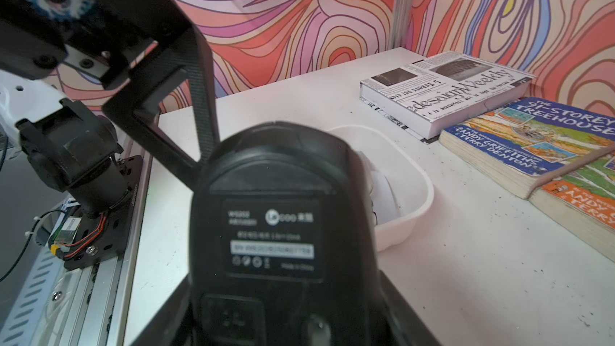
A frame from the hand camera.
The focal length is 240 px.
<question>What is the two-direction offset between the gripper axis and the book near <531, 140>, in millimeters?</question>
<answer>right by 337; down by 59</answer>
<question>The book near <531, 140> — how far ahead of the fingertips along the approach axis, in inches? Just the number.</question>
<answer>9.7</answer>
